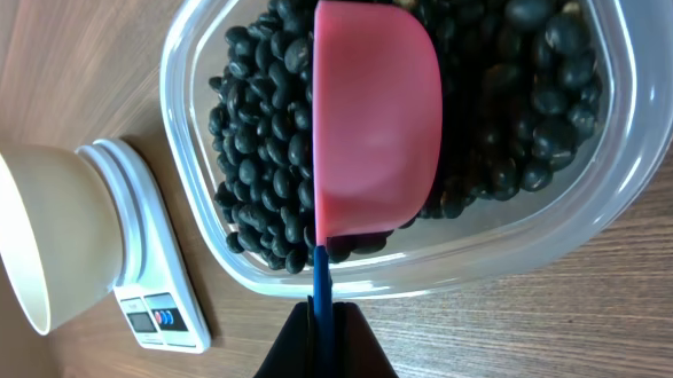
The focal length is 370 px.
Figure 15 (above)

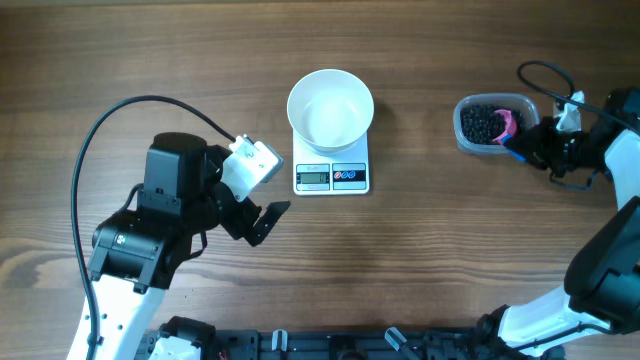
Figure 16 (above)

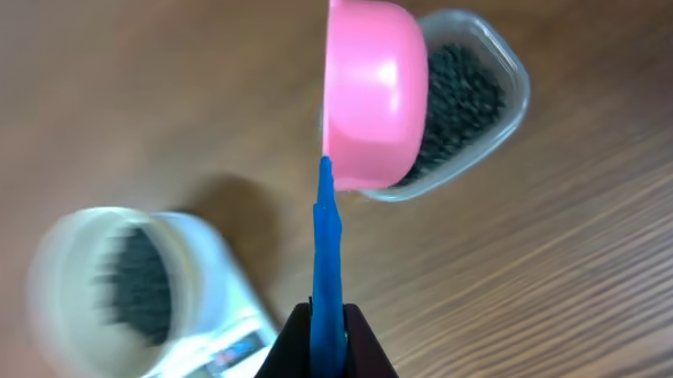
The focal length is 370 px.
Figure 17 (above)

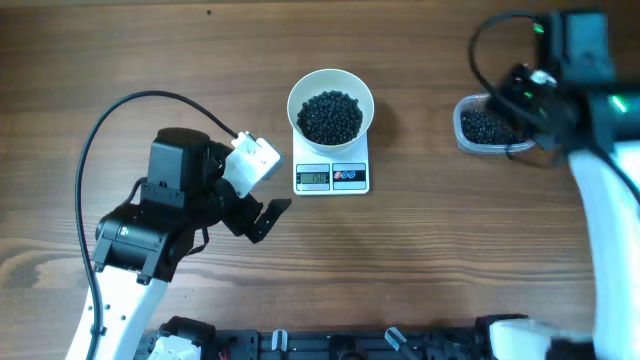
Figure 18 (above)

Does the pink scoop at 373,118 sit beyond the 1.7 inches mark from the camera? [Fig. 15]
yes
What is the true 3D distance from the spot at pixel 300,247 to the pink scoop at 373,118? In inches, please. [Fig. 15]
2.1 inches
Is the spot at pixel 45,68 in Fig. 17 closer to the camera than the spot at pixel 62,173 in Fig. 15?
no
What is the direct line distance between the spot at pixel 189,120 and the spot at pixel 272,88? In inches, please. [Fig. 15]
2.2 inches
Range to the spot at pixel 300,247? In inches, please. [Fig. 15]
5.0 inches
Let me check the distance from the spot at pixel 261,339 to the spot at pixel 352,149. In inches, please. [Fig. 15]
9.3 inches
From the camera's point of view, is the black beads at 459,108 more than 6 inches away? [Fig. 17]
yes
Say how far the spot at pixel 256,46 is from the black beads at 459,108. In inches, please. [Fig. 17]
9.5 inches
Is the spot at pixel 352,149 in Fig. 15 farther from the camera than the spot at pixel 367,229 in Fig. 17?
no
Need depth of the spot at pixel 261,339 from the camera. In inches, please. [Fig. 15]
11.3 inches
